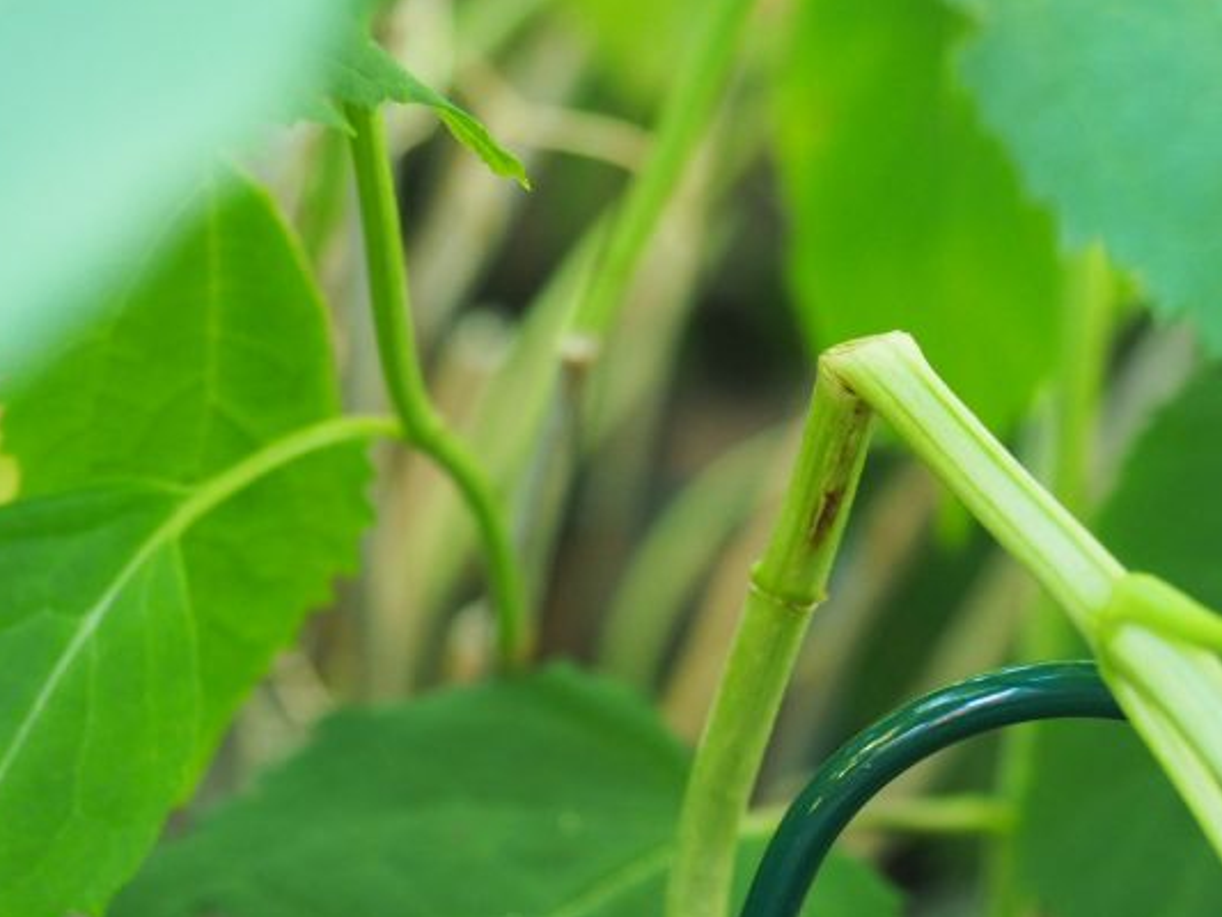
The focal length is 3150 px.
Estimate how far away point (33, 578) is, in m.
0.388
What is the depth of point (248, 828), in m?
0.448
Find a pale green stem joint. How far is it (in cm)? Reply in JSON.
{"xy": [416, 379], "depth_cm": 41.0}
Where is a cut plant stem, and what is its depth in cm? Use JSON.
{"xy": [760, 684], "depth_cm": 35.9}
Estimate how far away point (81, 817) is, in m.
0.380
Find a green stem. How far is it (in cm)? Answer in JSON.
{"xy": [1021, 743], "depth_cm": 50.1}
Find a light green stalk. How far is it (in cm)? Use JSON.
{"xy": [732, 5], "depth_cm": 48.1}
